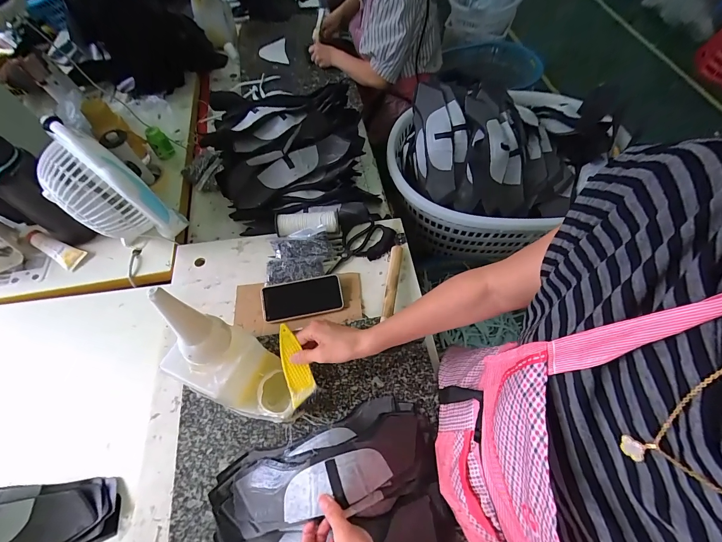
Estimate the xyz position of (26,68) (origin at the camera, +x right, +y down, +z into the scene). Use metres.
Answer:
(-0.913, -0.553, 0.892)

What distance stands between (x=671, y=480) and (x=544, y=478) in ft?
0.214

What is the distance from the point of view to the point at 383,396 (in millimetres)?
571

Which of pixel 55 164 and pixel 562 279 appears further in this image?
pixel 55 164

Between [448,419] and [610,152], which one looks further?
[610,152]

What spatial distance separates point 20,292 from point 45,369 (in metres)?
0.193

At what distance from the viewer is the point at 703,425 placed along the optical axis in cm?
16.2

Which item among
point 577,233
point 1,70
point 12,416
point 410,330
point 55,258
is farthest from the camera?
point 1,70

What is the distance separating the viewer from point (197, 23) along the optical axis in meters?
1.191

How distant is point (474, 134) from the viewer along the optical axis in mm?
803

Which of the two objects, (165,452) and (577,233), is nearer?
(577,233)

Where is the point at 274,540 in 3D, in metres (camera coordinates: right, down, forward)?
(-0.124, 0.386, 0.468)

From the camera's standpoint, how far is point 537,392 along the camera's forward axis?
0.242m

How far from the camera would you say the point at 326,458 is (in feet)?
1.447

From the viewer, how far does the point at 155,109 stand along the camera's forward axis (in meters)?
0.974

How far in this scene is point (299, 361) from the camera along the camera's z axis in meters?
0.506

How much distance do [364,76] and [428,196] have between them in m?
0.497

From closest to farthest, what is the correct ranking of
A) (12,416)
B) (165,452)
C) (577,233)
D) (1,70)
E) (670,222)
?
(670,222), (577,233), (165,452), (12,416), (1,70)

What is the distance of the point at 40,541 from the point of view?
486 millimetres

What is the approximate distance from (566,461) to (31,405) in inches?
35.21

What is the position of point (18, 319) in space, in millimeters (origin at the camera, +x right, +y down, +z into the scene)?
(-745, 106, 711)

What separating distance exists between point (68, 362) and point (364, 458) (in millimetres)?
658

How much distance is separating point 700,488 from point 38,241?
1117 mm
